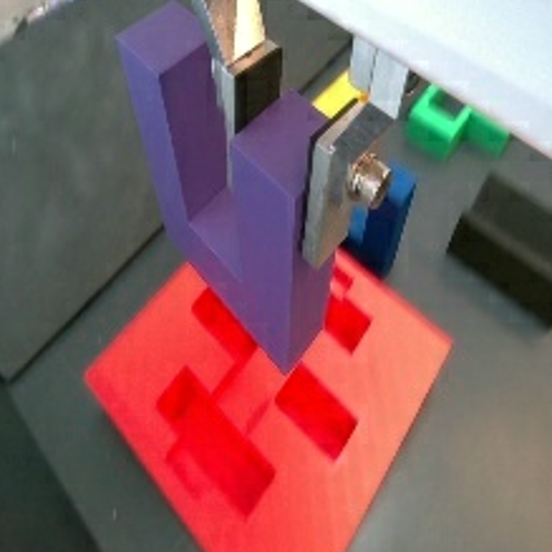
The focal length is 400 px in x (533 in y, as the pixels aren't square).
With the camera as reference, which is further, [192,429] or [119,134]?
[119,134]

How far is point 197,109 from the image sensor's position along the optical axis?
179 mm

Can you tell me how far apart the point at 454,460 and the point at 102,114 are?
446 mm

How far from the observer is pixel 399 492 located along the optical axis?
344mm

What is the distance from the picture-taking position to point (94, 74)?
1.401ft

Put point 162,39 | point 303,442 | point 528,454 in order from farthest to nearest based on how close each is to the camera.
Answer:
point 528,454, point 303,442, point 162,39

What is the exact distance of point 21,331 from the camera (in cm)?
39.0

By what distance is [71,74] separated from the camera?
0.414 m

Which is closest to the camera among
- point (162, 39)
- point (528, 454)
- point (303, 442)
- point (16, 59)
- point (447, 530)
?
point (162, 39)

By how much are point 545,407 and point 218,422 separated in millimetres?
310

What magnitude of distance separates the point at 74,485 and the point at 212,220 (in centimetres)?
25.8

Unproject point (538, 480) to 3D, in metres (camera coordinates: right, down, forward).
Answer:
(0.229, 0.134, 0.350)

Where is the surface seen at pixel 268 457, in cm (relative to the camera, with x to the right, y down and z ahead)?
(-0.6, 10.6, 30.5)

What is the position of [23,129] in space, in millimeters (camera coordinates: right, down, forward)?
(-257, -112, 390)

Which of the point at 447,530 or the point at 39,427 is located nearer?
the point at 447,530

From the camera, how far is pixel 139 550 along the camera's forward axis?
1.053 feet

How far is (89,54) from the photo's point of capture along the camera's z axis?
424 millimetres

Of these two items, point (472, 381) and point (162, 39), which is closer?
point (162, 39)

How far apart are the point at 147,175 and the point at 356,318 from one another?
0.273 metres

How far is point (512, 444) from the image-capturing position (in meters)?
0.363

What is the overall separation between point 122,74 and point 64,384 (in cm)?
26.5

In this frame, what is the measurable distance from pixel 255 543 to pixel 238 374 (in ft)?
0.348

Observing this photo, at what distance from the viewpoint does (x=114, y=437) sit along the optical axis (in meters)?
0.365
